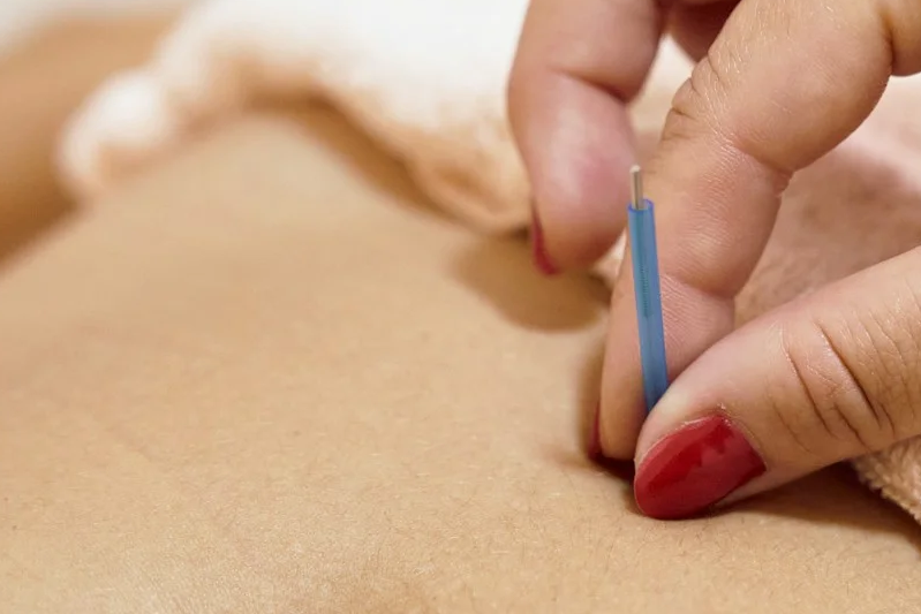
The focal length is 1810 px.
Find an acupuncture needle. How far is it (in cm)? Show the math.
Position in the image: (648, 294)
Edges: (636, 166), (652, 411)
Size in pixels = √((652 - 636)² + (411 - 166)²) = 246 px
True size ≈ 3.1 cm
Distance = focal length · true size / size in pixels = 1810 · 3.1 / 246 = 22.8 cm
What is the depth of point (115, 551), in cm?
22.9
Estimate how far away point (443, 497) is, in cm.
23.6
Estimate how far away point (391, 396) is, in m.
0.251
